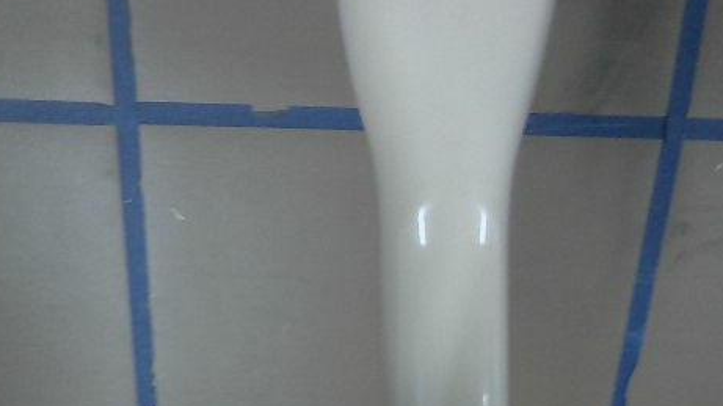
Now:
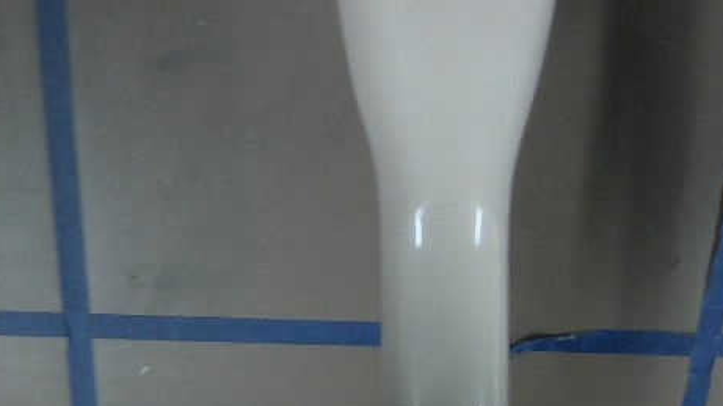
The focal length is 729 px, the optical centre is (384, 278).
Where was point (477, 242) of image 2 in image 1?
moved
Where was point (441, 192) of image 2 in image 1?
moved
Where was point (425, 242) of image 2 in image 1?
moved
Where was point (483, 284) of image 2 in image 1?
moved
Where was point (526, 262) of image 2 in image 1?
out of view
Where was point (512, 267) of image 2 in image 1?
out of view
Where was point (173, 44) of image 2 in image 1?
out of view
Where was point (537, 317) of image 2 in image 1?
out of view
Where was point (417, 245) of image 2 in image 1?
moved
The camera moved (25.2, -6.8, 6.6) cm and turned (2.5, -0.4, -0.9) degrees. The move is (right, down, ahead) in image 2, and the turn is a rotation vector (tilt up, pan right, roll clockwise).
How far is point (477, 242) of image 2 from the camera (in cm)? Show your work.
In image 1: it moved, so can't triangulate
Estimated depth ≈ 13.0 cm
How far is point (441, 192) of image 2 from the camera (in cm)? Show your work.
In image 1: it moved, so can't triangulate
Estimated depth ≈ 12.8 cm
